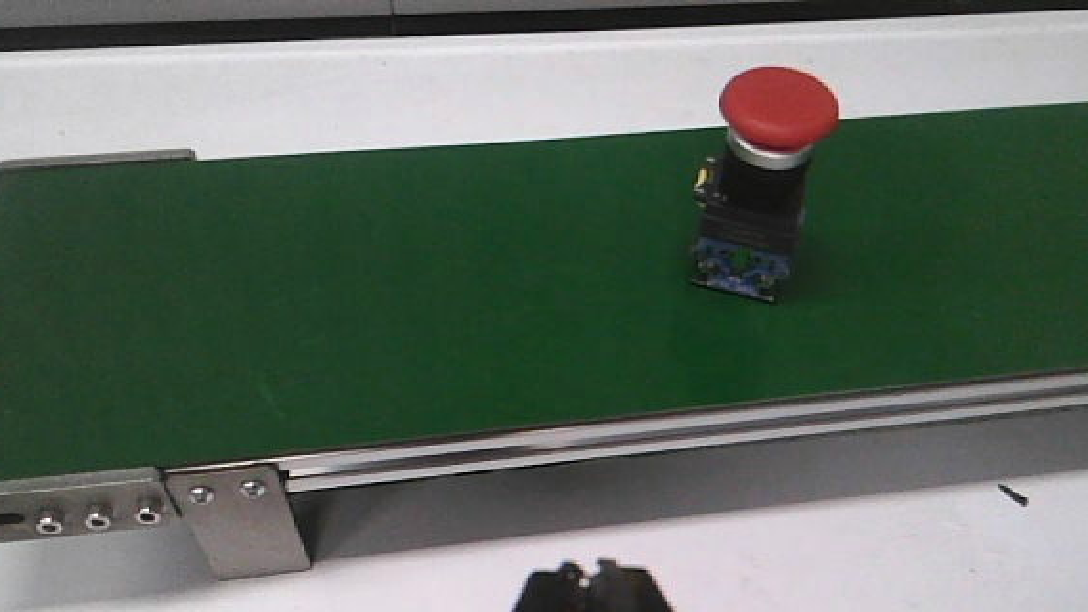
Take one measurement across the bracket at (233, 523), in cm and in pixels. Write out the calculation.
True size ≈ 3.7 cm
Endpoints: (193, 537), (289, 504)
Size in pixels = sqrt((289 - 193)^2 + (537 - 504)^2) = 102 px
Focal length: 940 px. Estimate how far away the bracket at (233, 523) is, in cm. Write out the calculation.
Distance from the camera = focal length * true size / size in pixels = 940 * 3.7 / 102 = 34.1 cm
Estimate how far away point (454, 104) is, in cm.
53.2
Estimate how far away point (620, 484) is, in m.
0.391
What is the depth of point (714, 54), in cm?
57.8
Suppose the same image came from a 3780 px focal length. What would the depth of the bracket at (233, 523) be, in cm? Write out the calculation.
Distance from the camera = focal length * true size / size in pixels = 3780 * 3.7 / 102 = 137.1 cm
